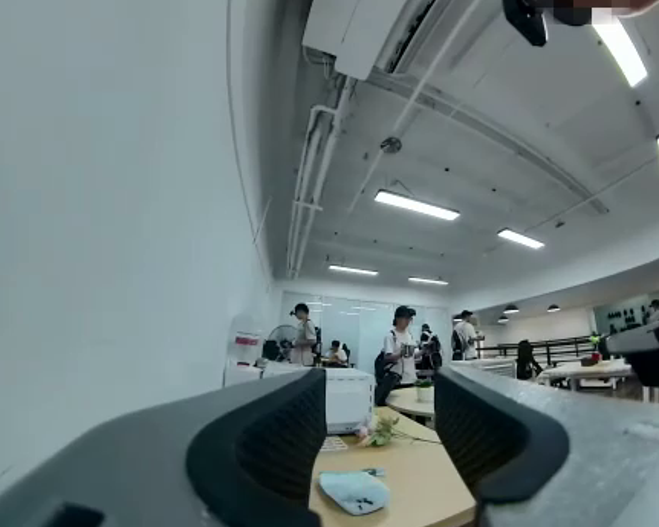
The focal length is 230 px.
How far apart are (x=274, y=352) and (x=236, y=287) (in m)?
3.770

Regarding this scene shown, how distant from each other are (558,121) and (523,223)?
2.811m

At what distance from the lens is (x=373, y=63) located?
49.43 inches

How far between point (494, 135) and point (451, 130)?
0.554 m

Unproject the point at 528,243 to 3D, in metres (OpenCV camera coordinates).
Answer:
(3.531, -0.346, 3.155)

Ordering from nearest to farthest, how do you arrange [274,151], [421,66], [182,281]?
[182,281] → [421,66] → [274,151]

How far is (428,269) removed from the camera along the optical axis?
5.991 m

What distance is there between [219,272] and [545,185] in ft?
15.298

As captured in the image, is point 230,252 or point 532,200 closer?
point 230,252

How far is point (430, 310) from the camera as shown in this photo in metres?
5.762

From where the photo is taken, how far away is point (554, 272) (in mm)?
3513

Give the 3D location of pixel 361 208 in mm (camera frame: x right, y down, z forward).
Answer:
(616, -1099, 4470)

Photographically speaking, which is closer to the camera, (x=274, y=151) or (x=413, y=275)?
(x=274, y=151)

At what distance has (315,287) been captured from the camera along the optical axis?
596.5 centimetres

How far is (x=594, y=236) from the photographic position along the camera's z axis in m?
2.757

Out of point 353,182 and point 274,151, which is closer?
point 274,151

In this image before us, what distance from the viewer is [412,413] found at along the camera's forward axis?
1.198 m

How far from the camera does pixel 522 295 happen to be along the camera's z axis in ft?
13.402

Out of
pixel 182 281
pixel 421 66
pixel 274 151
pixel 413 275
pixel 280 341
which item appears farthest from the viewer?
pixel 413 275

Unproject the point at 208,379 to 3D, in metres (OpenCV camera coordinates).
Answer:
(-0.873, 0.803, 1.512)

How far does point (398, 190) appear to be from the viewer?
375.7 cm

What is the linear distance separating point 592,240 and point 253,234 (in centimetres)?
611.3

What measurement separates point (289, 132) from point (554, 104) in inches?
121.79
